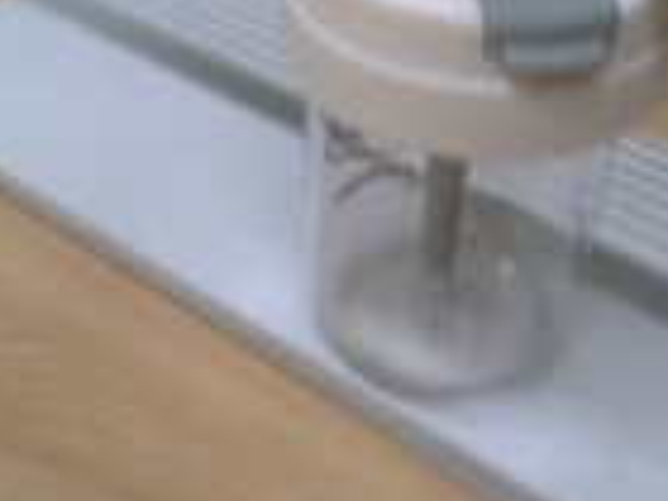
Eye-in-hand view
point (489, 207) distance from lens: 21.1 cm
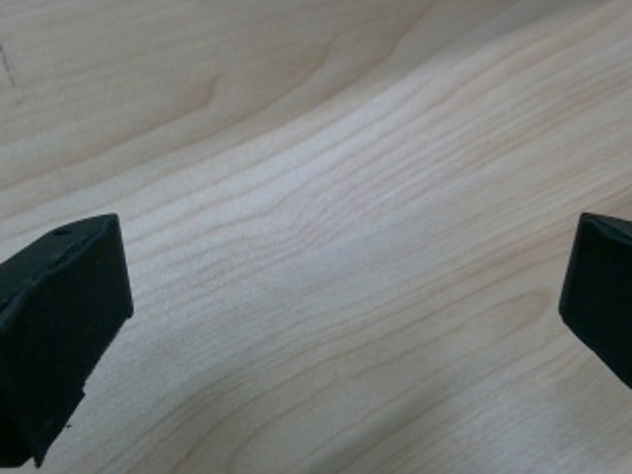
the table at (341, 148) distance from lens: 15.7 cm
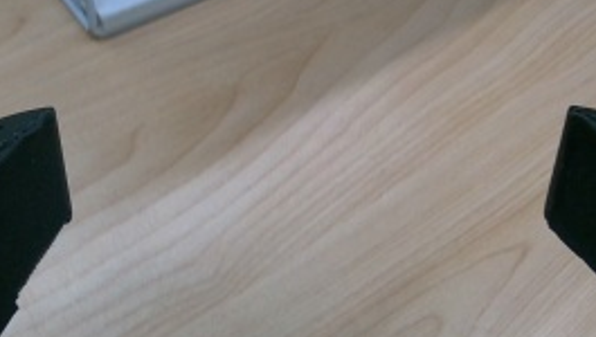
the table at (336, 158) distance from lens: 21.0 cm
